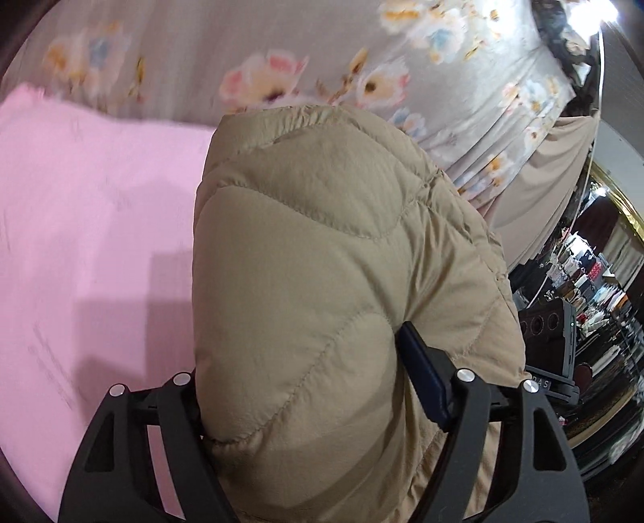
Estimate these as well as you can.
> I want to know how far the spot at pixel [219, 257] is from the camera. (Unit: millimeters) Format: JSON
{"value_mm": 86}
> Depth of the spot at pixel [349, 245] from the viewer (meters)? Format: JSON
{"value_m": 0.098}
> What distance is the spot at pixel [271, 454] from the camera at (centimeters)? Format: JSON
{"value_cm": 6.0}
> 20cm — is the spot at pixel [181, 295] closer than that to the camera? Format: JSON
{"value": false}
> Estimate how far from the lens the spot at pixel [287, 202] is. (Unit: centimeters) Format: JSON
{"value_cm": 9.6}
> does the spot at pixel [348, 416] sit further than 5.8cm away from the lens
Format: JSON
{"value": true}
